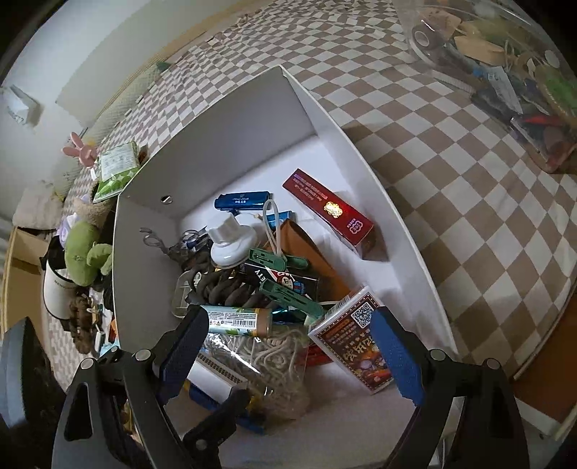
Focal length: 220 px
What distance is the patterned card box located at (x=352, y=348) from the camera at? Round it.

Roughly 16 centimeters.

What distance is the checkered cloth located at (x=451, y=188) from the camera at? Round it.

Roughly 19 centimeters.

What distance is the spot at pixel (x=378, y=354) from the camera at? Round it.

Roughly 15 centimeters.

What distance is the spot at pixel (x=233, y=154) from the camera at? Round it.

Roughly 26 centimeters.

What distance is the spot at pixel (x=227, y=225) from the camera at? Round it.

Roughly 19 centimeters.

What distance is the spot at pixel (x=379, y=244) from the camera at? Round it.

Roughly 20 centimeters.

